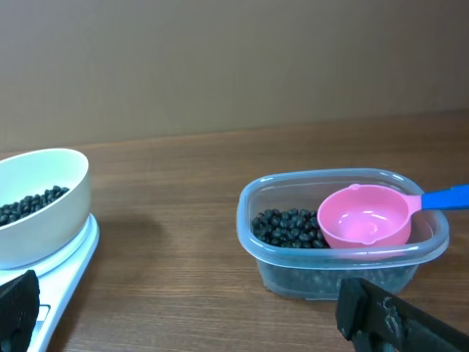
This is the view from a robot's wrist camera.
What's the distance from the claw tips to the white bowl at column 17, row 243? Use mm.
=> The white bowl at column 17, row 243 is 250 millimeters away.
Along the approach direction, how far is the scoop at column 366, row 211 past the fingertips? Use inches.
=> 7.3 inches ahead.
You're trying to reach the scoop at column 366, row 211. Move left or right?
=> From what I can see, right.
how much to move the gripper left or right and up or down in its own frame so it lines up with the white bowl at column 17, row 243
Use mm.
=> Move the gripper 160 millimeters to the left and 104 millimeters down.
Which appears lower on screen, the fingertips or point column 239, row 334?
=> In the 2D image, point column 239, row 334 appears lower than the fingertips.
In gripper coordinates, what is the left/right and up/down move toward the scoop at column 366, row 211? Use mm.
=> The alignment correction needed for the scoop at column 366, row 211 in the gripper's frame is 162 millimeters to the right and 83 millimeters down.
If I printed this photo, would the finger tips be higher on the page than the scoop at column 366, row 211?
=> No.
